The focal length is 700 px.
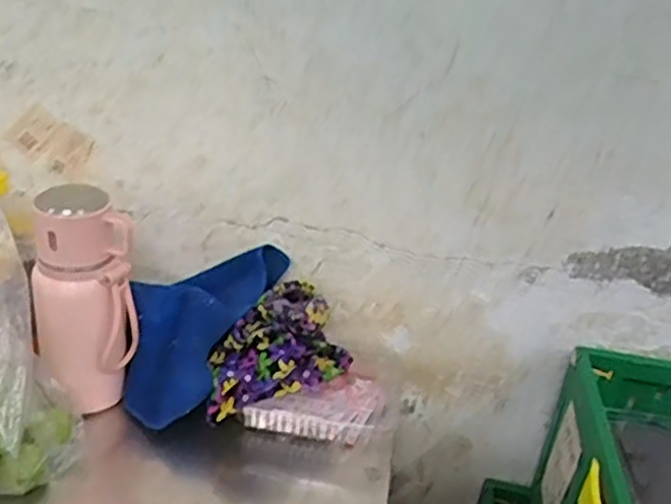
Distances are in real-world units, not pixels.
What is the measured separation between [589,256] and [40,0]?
55.2 cm

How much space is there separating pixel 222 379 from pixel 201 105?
25.5cm

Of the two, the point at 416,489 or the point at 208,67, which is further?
the point at 416,489

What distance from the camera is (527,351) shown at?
71.1 centimetres

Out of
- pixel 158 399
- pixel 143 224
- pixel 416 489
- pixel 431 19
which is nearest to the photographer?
pixel 431 19

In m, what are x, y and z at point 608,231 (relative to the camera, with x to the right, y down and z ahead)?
(0.244, -0.019, 0.626)

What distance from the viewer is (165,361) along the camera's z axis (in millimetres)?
660

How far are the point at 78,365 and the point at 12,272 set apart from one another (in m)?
0.11

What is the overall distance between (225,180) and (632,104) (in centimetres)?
37.7

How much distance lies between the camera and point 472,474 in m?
0.79

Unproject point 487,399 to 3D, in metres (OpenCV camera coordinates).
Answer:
(0.162, 0.158, 0.746)

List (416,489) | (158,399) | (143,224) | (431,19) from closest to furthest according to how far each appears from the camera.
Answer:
(431,19)
(158,399)
(143,224)
(416,489)

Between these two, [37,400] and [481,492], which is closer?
[37,400]

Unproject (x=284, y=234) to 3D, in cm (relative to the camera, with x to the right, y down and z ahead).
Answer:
(-5.1, -1.8, 69.6)

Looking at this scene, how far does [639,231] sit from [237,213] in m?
0.38

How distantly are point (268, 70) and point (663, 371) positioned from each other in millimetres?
467

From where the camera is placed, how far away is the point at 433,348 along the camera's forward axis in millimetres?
729

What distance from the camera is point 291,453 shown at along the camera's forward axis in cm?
66.8

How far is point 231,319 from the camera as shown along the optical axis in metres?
0.67

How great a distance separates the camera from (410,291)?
0.70 m

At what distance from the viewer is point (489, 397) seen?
745mm

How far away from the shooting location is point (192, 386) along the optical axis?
25.76 inches
